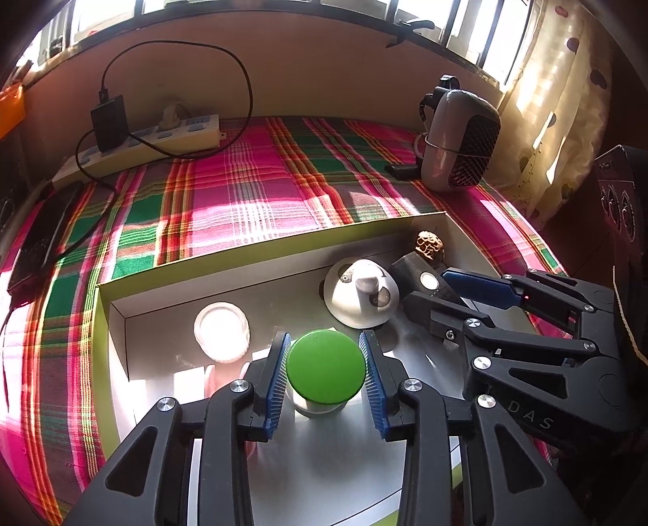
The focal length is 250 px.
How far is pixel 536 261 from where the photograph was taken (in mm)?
240

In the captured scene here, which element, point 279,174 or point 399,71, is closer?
point 279,174

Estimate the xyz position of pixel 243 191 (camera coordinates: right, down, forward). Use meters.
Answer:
(-0.073, -0.075, 0.208)

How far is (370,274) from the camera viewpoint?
139 millimetres

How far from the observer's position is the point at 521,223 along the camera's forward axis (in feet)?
0.98

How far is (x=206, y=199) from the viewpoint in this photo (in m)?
0.19

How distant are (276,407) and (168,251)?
0.14 meters

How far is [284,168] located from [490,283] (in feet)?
0.72

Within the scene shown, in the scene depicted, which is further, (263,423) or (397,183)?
(397,183)

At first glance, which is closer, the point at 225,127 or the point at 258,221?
the point at 258,221

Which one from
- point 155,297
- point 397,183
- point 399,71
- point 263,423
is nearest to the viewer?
point 263,423

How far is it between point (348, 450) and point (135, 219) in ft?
0.75

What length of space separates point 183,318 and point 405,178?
0.28m

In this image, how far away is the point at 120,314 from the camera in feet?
0.36

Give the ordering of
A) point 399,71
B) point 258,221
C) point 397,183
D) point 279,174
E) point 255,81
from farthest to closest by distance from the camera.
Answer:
point 399,71
point 255,81
point 397,183
point 279,174
point 258,221

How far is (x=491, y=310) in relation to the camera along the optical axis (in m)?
0.16

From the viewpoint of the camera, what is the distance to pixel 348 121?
0.39 metres

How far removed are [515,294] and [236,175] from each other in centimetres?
25.5

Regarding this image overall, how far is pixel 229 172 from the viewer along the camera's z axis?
0.733 feet

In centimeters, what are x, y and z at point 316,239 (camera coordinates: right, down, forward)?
(-0.4, -2.0, 14.2)

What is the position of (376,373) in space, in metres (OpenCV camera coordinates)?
(0.020, 0.037, 0.088)

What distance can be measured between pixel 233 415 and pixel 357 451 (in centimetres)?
7.3

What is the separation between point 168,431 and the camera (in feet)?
0.17
